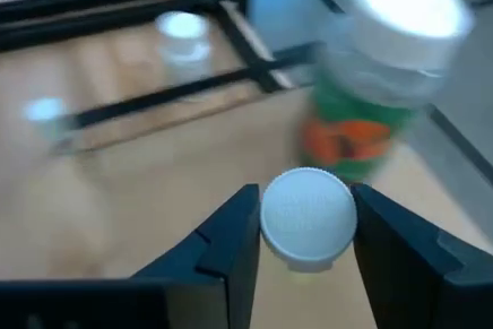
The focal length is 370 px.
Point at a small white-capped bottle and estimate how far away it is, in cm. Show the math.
Position in the image: (308, 217)
Endpoints: (308, 167), (308, 271)
Size in pixels = 271 - 167 = 104 px
Physical size ~ 2.8 cm
Distance from the camera = focal length * physical size / size in pixels = 370 * 2.8 / 104 = 10.0 cm
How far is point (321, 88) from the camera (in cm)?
18.1
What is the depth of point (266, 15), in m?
1.865
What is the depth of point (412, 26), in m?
0.141
